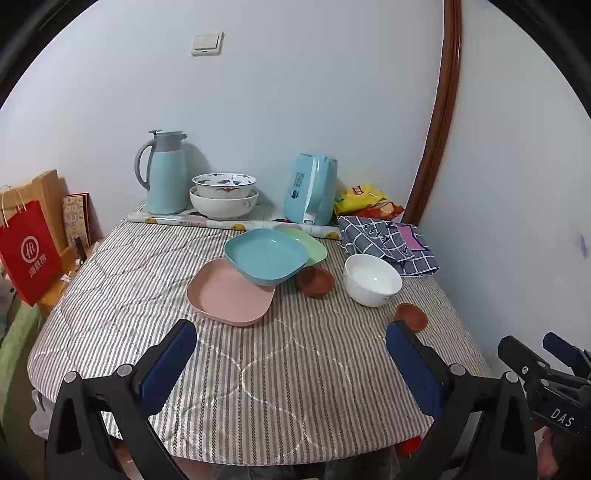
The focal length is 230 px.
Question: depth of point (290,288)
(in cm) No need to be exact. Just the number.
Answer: 43

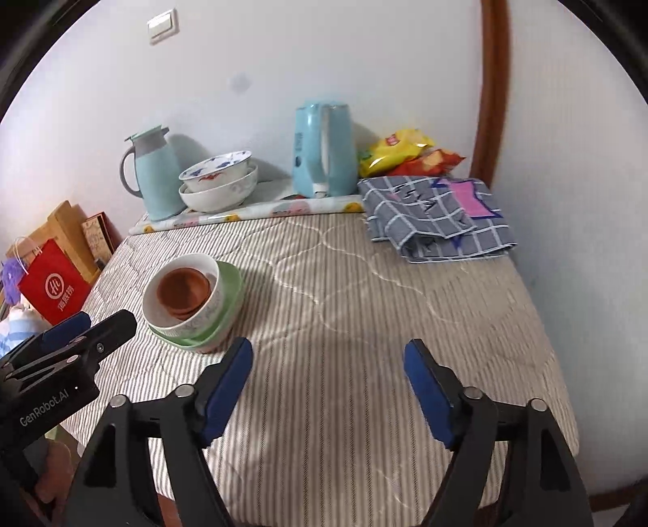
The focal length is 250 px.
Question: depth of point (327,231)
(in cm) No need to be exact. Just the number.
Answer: 45

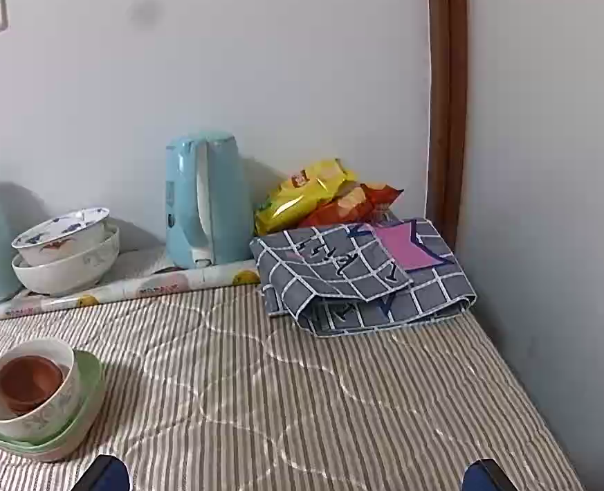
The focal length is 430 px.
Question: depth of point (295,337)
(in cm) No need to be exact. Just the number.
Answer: 50

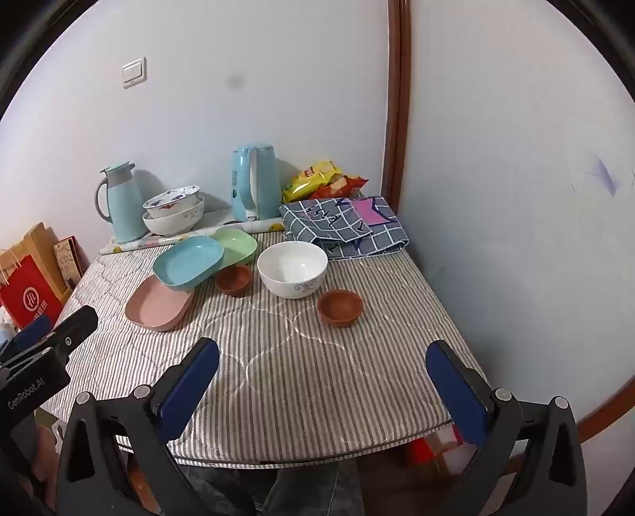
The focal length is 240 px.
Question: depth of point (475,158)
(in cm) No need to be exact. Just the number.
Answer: 40

